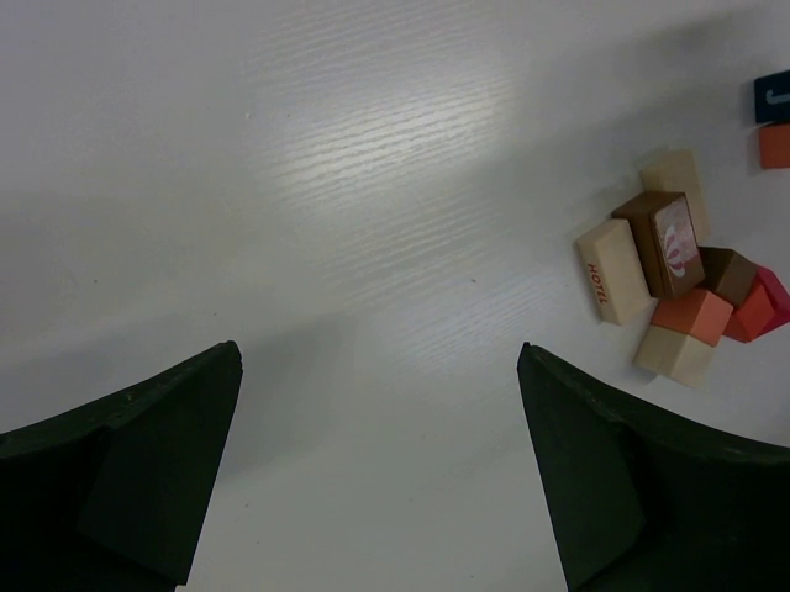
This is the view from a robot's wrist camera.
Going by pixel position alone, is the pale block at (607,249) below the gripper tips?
No.

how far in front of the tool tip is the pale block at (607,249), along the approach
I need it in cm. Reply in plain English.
Close to 12.0 cm.

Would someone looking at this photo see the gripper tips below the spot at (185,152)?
Yes.

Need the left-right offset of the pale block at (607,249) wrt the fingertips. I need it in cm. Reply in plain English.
It's 13.0 cm to the right.

